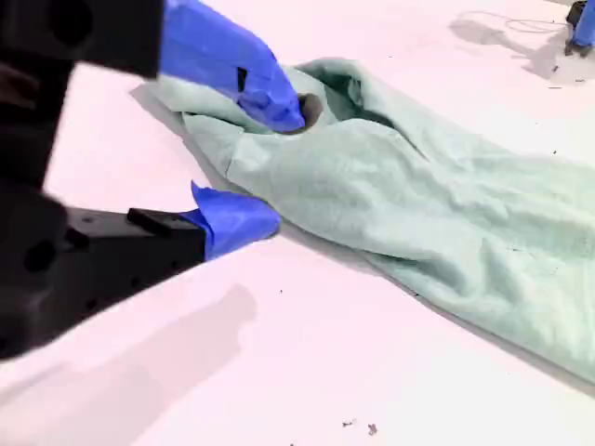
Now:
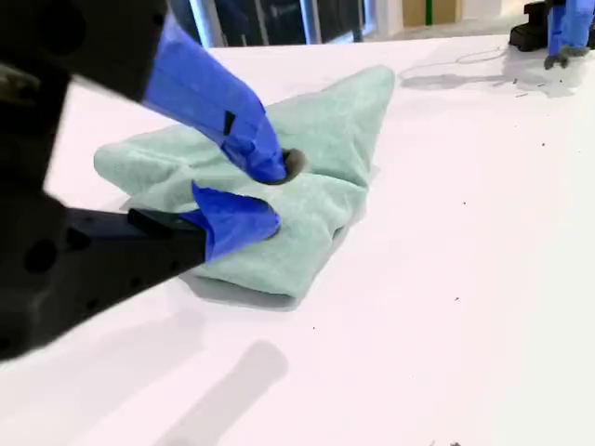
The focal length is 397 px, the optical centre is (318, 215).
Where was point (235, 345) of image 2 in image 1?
[215, 282]
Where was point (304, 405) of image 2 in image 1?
[264, 347]
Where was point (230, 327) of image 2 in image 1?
[213, 264]
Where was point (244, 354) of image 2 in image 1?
[221, 292]
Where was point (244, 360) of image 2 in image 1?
[221, 298]
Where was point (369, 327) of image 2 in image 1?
[337, 293]
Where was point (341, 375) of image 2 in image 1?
[302, 329]
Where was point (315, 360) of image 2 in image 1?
[282, 312]
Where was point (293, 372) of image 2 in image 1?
[261, 317]
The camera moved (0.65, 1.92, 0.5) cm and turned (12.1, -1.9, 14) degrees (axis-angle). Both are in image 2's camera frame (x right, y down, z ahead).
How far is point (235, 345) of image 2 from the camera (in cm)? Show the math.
Match in image 1: (215, 282)
Lens distortion: too large to triangulate
Estimated depth ≈ 14.7 cm
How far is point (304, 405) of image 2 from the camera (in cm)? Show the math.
Match in image 1: (264, 347)
Lens distortion: too large to triangulate
Estimated depth ≈ 12.5 cm
